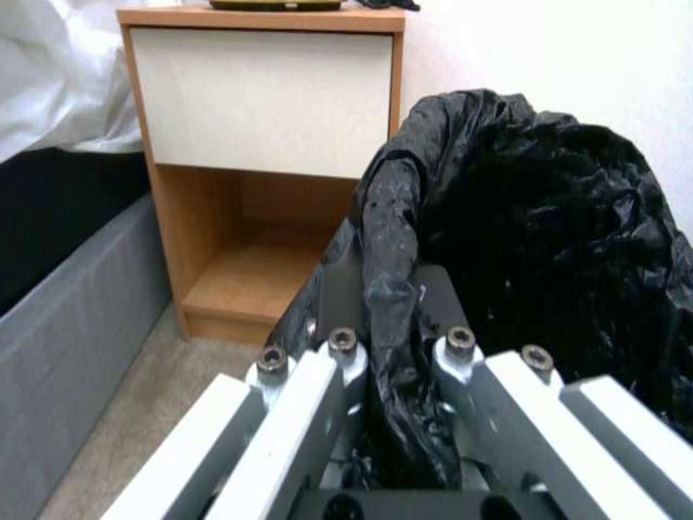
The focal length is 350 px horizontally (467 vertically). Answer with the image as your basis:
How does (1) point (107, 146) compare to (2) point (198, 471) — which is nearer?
(2) point (198, 471)

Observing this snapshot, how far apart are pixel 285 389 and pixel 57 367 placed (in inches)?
21.63

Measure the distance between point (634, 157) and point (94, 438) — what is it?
677 millimetres

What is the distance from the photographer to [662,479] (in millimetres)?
62

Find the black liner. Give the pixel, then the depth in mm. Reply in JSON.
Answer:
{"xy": [549, 216], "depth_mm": 188}

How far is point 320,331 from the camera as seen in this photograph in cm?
10.1

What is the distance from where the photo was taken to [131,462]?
509 mm

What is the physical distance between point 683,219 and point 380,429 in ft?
3.39

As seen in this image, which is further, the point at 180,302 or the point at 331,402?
the point at 180,302

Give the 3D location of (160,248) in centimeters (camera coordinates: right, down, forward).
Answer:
(-36.8, -1.7, 70.5)

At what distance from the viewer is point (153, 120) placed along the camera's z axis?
528 mm

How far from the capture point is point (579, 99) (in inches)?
28.85

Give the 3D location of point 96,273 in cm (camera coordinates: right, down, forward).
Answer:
(-38.3, 1.6, 54.2)

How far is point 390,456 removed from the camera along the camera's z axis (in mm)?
88

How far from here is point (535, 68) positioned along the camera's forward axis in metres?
0.72

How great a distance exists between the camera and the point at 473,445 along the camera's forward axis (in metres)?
0.09

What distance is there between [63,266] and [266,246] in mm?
369

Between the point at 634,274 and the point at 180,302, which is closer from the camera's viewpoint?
the point at 634,274
